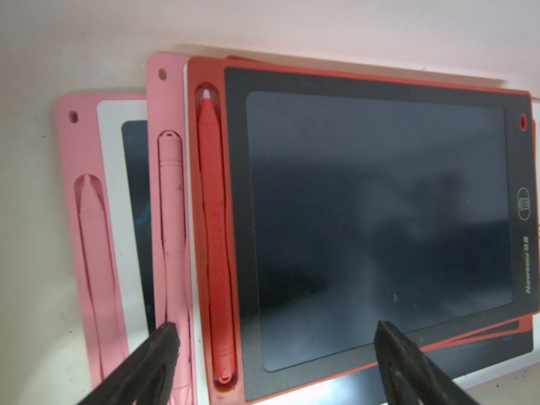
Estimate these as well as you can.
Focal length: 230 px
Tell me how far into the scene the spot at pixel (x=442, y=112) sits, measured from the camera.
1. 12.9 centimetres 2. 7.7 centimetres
1
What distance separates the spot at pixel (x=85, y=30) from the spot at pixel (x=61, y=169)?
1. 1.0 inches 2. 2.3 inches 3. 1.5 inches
2
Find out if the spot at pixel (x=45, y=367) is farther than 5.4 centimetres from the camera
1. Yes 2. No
1
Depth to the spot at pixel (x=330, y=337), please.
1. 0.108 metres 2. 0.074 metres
1
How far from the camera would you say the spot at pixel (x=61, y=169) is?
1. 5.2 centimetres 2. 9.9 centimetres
2
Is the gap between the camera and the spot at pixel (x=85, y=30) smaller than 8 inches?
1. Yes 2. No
1
